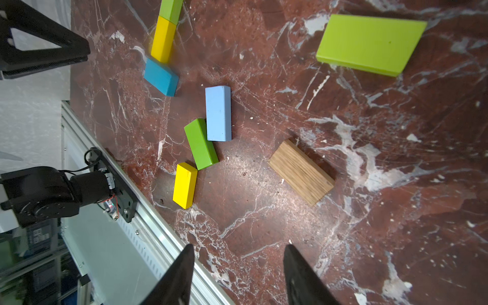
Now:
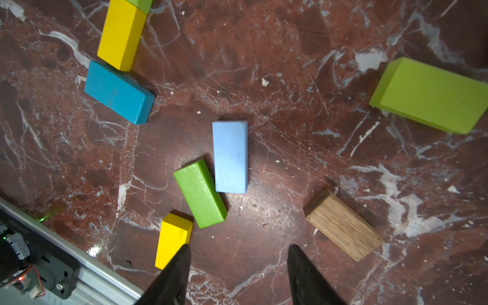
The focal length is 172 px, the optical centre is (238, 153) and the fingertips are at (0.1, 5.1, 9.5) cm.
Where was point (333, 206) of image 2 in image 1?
[286, 150]
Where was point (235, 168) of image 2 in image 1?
[218, 120]
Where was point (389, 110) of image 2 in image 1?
[331, 62]
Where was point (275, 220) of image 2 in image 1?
[251, 169]
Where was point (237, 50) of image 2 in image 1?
[224, 37]
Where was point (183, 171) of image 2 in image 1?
[188, 125]
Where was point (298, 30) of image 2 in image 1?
[262, 13]
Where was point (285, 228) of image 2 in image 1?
[259, 176]
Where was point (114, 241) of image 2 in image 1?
[155, 183]
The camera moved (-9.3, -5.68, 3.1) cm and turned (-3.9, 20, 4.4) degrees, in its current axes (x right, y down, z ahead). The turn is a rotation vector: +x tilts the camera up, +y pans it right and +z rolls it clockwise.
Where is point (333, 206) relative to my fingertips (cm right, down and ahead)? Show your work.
Match in image 1: (286, 150)
Lens distortion: small
Corrected for the turn = (286, 150) rotated by (3.9, -20, -4.4) degrees = (224, 137)
Parallax in x = 224 - 333 = -109 px
Pixels from centre = 224 - 238 = -14 px
Depth = (focal length * move right - pixels from centre * move ahead) / parallax = (172 * (-9.3) - (-14) * 3.1) / (-109) = (-1599.6 - (-43.4)) / (-109) = -1556.2 / (-109) = 14.3 cm
Right of the camera: about 7.9 cm
Down from the camera: about 4.1 cm
Offset = (right, down, depth) - fingertips = (7.9, 4.1, 14.3) - (0.1, 5.1, 9.5) = (7.8, -1.0, 4.8) cm
Between the fingers? no
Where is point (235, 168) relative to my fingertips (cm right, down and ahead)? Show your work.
Match in image 1: (218, 120)
Lens distortion: small
Corrected for the turn = (218, 120) rotated by (3.9, -20, -4.4) degrees = (147, 107)
Parallax in x = 147 - 235 = -88 px
Pixels from centre = 147 - 238 = -91 px
Depth = (focal length * move right - pixels from centre * move ahead) / parallax = (172 * (-9.3) - (-91) * 3.1) / (-88) = (-1599.6 - (-282.1)) / (-88) = -1317.5 / (-88) = 15.0 cm
Right of the camera = (x - centre x) * depth / focal length = (235 - 238) * 15.0 / 172 = -0.3 cm
Down from the camera = (y - centre y) * depth / focal length = (168 - 153) * 15.0 / 172 = 1.3 cm
Offset = (right, down, depth) - fingertips = (-0.3, 1.3, 15.0) - (0.1, 5.1, 9.5) = (-0.4, -3.8, 5.5) cm
Between the fingers? no
